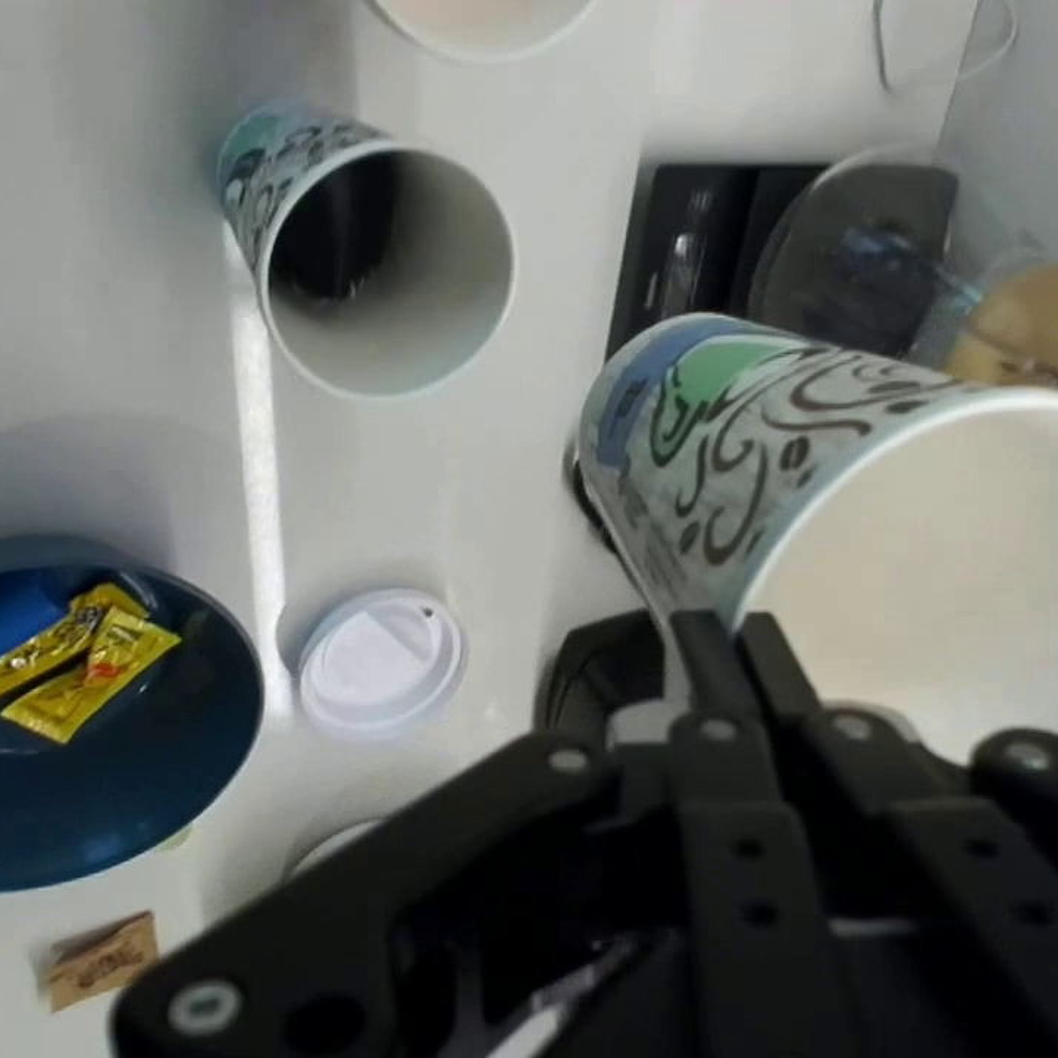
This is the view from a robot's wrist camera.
**Work out whether the dark blue bowl or the white lid is the more distant one.**
The white lid.

**Edge to edge, how wide is the white lid?**
9.2 cm.

